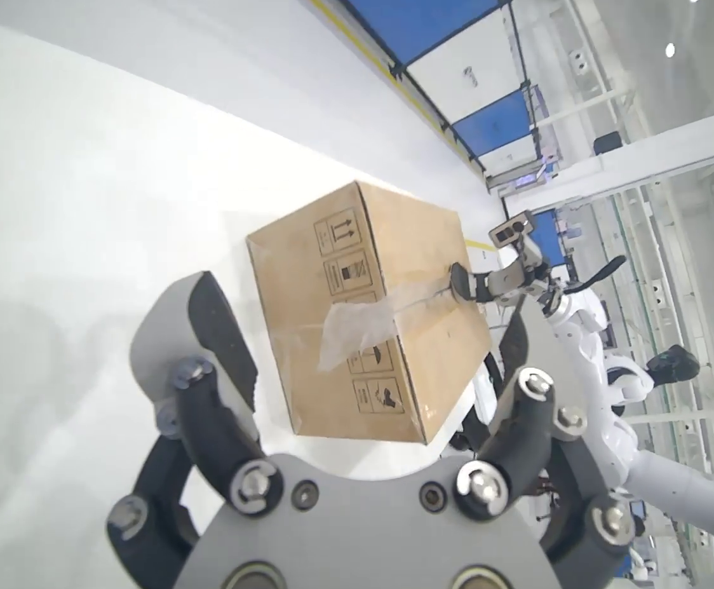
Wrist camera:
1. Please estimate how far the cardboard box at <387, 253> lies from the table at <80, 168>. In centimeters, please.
Looks like 26.1 centimeters.
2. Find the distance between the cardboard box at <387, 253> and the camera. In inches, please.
10.6 inches, roughly.
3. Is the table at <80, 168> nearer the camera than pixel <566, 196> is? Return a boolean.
True
